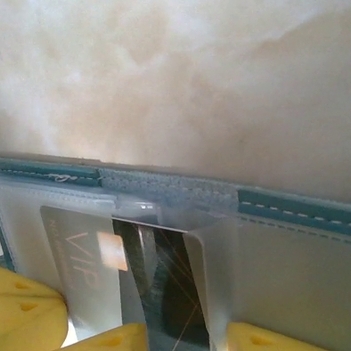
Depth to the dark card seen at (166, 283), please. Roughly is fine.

9 centimeters

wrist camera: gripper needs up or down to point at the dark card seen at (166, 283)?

Up

